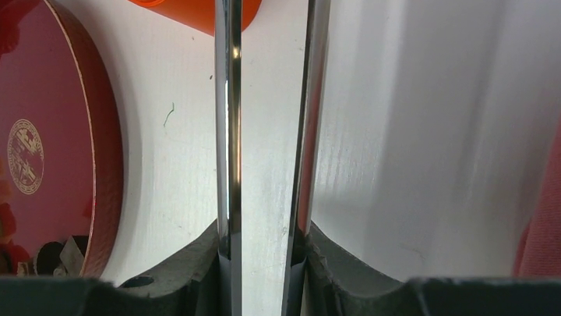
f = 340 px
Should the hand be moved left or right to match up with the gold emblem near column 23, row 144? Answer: Left.
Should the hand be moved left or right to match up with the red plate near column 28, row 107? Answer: Left.
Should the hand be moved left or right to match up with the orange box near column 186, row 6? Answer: Left.
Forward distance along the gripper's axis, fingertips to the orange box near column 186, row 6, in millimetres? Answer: 71 millimetres.
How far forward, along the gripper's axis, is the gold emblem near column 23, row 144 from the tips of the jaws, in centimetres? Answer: 14.1 centimetres.
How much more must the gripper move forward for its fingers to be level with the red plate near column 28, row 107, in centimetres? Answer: 16.0 centimetres.
